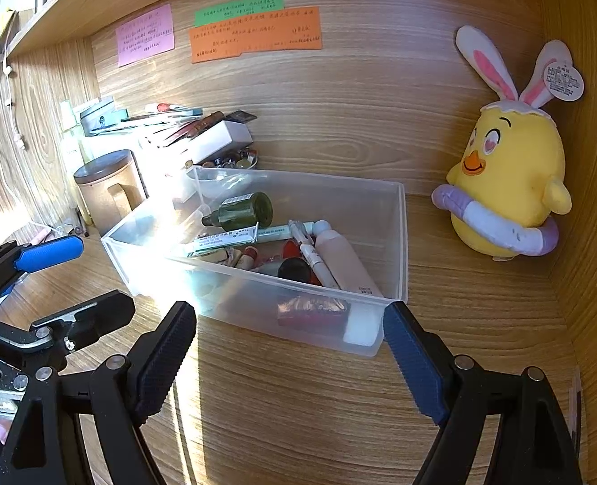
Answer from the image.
Query: depth from camera for the surface at 475,179
Result: approx. 0.236 meters
Query: If I'm looking through this camera, how far away is the surface at 385,285?
Result: approx. 0.257 meters
Query: How far is the surface at 70,194 from where the picture was taken?
Result: approx. 0.405 meters
Query: closer one? the surface at 64,344 / the surface at 358,53
Result: the surface at 64,344
Query: what depth is the surface at 299,204 at
Result: approx. 0.316 meters
Query: Could you tell me how far apart the surface at 358,53 and the surface at 299,204 really are?
Result: approx. 0.217 meters
